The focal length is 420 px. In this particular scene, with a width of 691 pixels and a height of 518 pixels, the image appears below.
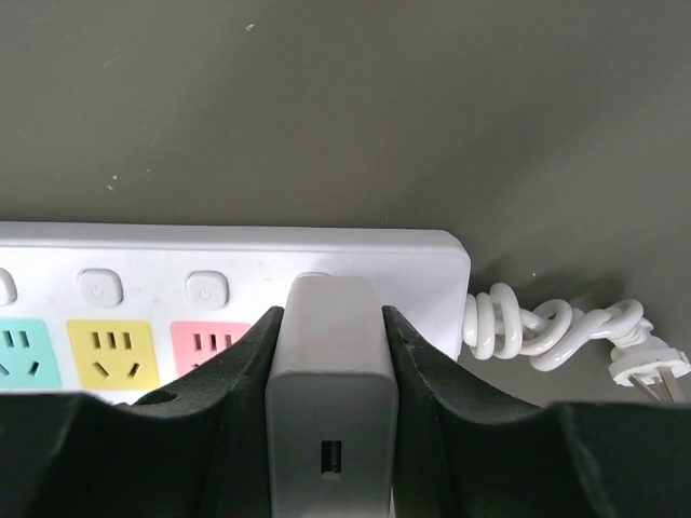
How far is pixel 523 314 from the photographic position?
7.58 inches

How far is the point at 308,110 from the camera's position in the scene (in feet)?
0.56

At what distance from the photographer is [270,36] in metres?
0.16

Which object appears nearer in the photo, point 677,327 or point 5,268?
point 5,268

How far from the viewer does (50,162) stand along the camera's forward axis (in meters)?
0.17

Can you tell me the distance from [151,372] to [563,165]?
19.6 cm

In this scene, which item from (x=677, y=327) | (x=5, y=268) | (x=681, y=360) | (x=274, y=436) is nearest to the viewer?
(x=274, y=436)

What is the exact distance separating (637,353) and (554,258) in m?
0.06

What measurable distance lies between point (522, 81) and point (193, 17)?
0.13 meters

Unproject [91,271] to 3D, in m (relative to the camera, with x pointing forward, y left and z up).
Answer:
(0.162, 0.098, -0.003)

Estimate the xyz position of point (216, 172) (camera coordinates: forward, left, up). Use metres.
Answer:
(0.178, 0.054, 0.038)

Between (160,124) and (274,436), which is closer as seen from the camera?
(274,436)

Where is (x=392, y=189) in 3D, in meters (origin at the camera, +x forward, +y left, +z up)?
(0.183, -0.020, 0.032)

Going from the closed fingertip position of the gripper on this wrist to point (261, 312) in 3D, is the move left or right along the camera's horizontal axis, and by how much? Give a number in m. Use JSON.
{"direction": "left", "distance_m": 0.029}

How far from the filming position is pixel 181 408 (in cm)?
6.5

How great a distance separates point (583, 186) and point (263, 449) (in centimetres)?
16.9

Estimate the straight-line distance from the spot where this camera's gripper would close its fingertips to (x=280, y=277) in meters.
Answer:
0.03

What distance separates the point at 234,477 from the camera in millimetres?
73

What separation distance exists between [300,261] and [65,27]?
12.5 cm

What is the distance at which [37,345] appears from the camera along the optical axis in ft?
0.56

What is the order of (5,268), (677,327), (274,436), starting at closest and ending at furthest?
(274,436) < (5,268) < (677,327)

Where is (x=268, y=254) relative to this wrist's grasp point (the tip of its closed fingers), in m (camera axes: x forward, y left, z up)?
(0.014, 0.026, 0.023)

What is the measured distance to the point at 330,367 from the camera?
3.89 inches

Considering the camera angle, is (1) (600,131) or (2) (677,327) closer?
(1) (600,131)

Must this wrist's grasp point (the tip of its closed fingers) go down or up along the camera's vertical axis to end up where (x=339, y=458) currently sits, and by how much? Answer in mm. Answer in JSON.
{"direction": "down", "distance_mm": 27}

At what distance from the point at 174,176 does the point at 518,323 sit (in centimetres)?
15.9

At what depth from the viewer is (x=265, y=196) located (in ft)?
0.60
